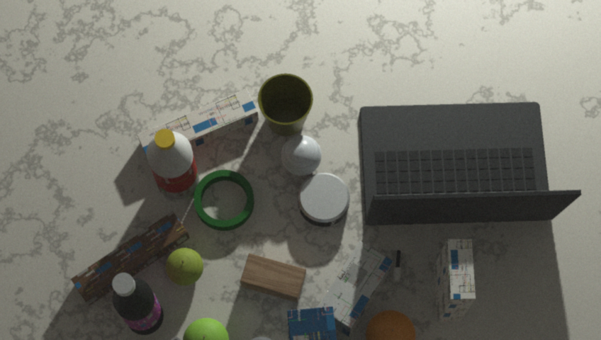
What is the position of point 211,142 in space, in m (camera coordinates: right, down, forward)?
(-0.150, -0.047, 1.842)

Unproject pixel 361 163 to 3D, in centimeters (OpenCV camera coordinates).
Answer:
(10.1, -1.1, 183.0)

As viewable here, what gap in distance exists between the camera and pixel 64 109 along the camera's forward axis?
6.103 ft

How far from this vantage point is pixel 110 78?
1.88 meters

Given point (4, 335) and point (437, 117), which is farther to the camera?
point (437, 117)

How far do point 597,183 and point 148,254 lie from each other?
750 mm

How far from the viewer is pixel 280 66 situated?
1887 millimetres

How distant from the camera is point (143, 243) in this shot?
1.74 m

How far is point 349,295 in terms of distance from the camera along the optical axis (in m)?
1.68

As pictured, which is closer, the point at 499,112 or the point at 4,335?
the point at 4,335

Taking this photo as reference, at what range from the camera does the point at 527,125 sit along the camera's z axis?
184.0 centimetres

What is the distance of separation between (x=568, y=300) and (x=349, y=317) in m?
0.36

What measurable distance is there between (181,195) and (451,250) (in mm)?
453

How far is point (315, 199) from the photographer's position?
5.814 feet

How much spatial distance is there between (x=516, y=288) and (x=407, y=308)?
0.18 metres

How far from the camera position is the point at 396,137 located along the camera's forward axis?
1.83 m
